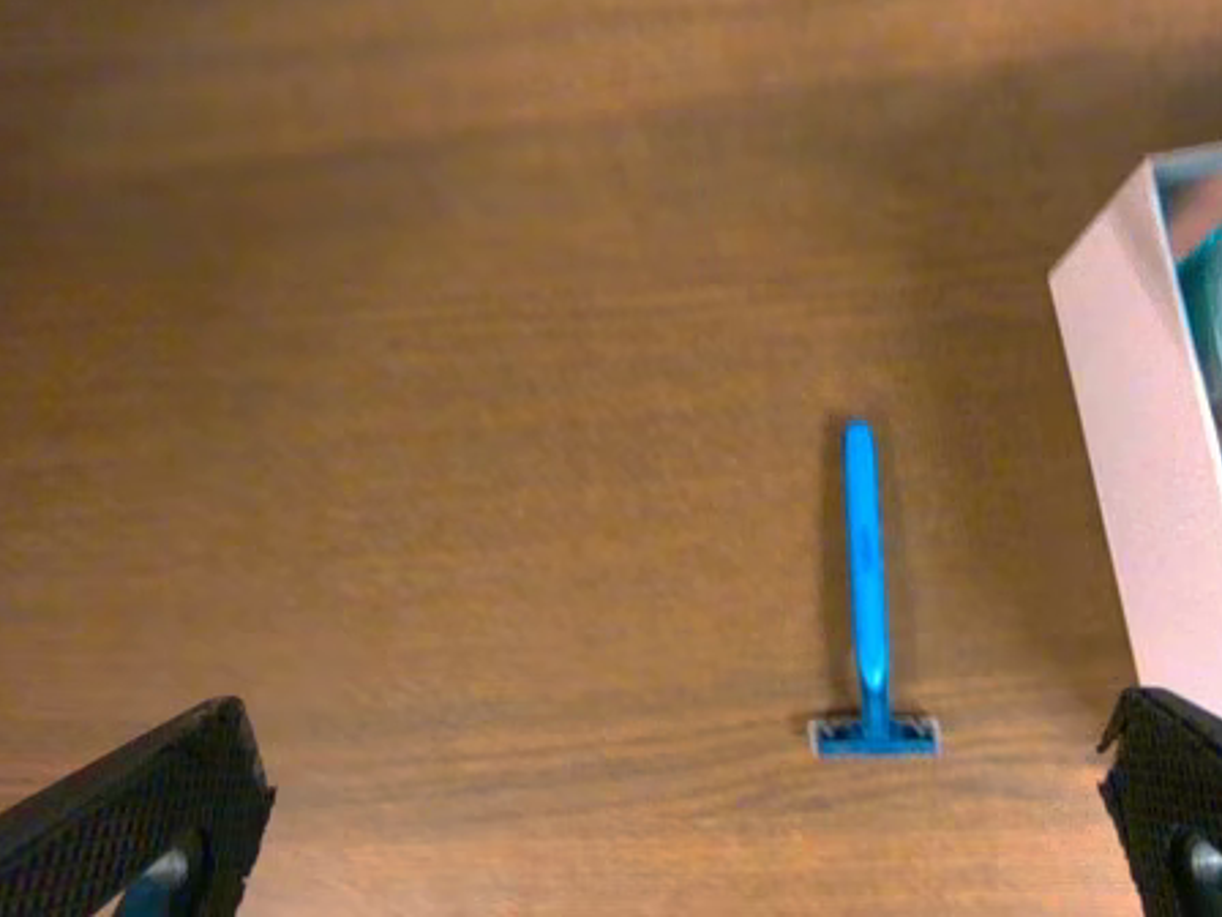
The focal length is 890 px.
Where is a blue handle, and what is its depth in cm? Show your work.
Position in the image: (860, 440)
Opposite edges: (858, 421), (877, 732)
Apparent size = sqrt((877 - 858)^2 + (732 - 421)^2) = 312 px
Actual size: about 10.6 cm
Depth = focal length * actual size / apparent size = 890 * 10.6 / 312 = 30.2 cm
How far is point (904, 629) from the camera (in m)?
0.313
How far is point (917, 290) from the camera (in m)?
0.335
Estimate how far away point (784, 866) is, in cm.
30.4
